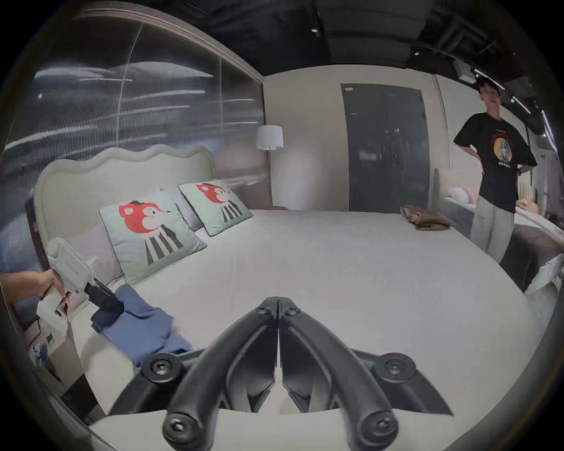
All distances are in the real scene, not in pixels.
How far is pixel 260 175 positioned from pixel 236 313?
244.5 cm

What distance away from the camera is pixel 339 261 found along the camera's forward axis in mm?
554

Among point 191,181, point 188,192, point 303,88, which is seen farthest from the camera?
point 303,88

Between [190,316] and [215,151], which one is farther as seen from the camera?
[215,151]

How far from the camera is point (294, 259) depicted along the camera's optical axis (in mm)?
604

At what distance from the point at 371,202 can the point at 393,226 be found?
6.391 ft

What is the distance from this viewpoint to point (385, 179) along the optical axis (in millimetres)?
2315

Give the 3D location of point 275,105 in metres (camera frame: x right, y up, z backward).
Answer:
(-0.123, 2.150, -2.471)

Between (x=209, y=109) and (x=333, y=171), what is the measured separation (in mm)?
2016

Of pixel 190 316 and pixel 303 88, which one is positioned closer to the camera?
pixel 190 316

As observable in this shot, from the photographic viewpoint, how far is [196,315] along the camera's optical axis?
35.1cm

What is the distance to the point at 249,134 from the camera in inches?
86.67

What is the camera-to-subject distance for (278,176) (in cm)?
287.2

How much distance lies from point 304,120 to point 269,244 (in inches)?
99.49

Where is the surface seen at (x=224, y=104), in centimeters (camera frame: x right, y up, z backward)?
(-70.1, 148.2, -161.2)

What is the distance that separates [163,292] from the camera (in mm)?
428

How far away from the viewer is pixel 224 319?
1.134 feet

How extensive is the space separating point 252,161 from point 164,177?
152.1 cm

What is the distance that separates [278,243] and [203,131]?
1426 millimetres

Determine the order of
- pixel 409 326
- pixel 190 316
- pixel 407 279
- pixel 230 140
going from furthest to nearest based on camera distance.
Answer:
pixel 230 140
pixel 407 279
pixel 190 316
pixel 409 326

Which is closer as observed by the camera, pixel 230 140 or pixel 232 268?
pixel 232 268

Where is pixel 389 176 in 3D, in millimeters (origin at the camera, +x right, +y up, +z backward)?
(1739, 807, -2273)

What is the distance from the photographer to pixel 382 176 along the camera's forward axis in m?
2.31
